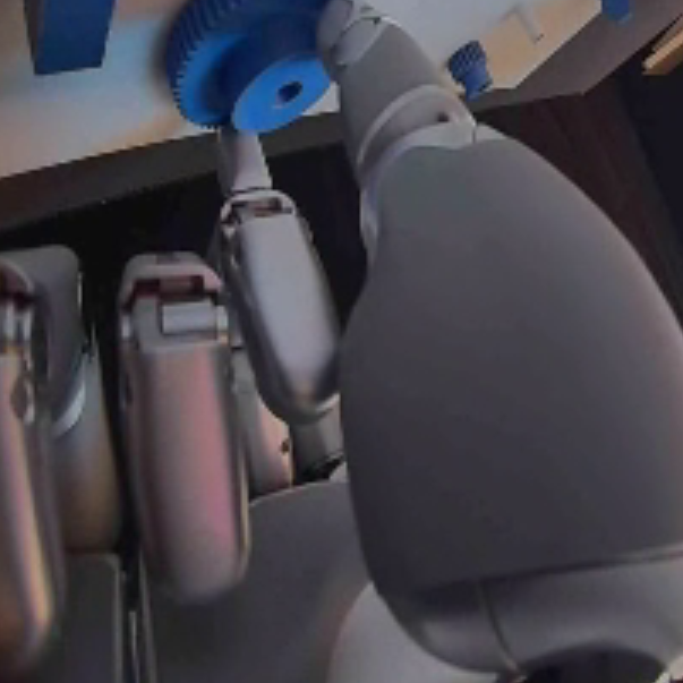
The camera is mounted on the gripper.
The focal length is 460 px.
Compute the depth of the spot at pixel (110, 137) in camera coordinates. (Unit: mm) Approximately 138 millimetres.
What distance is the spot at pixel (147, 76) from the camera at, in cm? About 12.0 centimetres.
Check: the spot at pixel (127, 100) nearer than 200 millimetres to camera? yes
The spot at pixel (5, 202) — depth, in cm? About 13.7 centimetres.
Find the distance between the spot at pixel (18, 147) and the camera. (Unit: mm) It's about 115 millimetres away.
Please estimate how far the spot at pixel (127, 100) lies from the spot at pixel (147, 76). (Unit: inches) The distance is about 0.4 inches.
